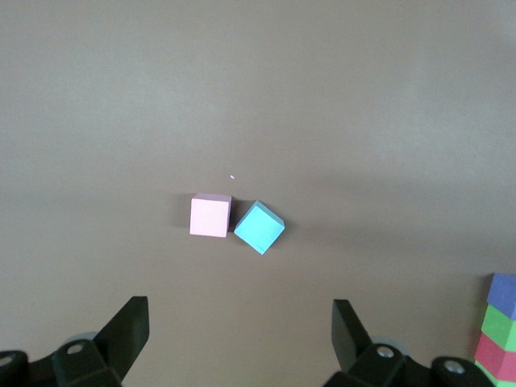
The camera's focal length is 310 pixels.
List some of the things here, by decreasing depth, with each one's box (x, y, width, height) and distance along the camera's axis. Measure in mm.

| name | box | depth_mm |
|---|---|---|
| pink cube | [475, 333, 41, 49] | 564 |
| pink cube | [189, 194, 42, 44] | 518 |
| cyan cube | [235, 201, 50, 54] | 517 |

